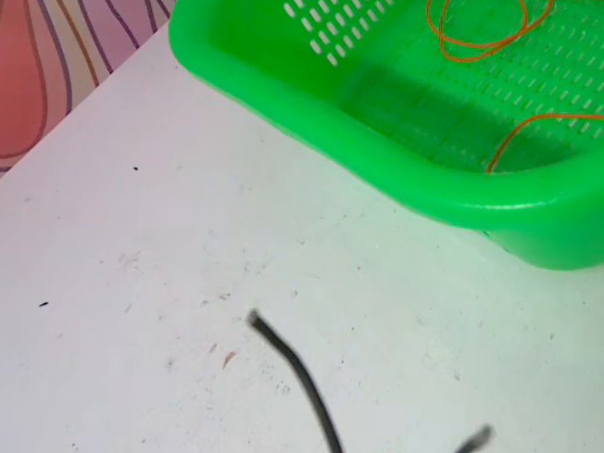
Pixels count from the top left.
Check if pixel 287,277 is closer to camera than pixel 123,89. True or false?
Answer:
true
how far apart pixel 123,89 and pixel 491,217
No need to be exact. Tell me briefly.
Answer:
16 inches
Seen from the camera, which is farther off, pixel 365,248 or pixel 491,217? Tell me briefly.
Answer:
Pixel 365,248 is farther.
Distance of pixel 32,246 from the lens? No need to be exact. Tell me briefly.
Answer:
About 18 inches.
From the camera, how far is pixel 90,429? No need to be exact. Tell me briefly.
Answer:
13 inches from the camera.
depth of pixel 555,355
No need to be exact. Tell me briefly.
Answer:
I'd say 9 inches.
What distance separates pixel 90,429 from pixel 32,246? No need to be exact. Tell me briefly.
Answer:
Somewhere around 6 inches.
